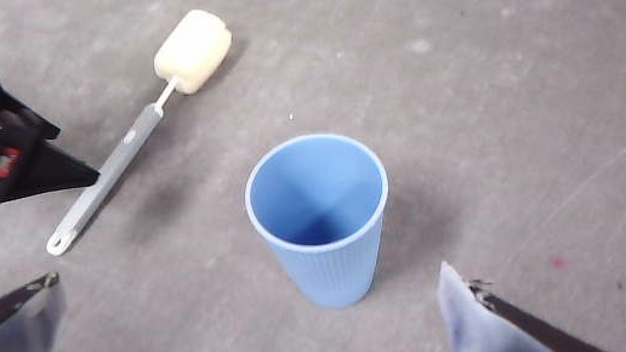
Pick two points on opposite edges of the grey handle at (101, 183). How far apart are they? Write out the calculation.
Real span ≈ 16.1 cm
Endpoints: (52, 253), (157, 105)
Span in the image = √((157 - 52)² + (253 - 105)²) = 181 px
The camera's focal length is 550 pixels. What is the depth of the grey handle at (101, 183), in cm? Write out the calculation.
Distance from the camera = focal length × real span / span in the image = 550 × 16.1 / 181 = 48.9 cm
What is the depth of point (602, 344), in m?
0.325
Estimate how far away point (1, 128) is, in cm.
34.4
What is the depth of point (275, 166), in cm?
33.4
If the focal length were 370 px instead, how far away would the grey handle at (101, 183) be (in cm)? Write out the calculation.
Distance from the camera = focal length × real span / span in the image = 370 × 16.1 / 181 = 32.9 cm
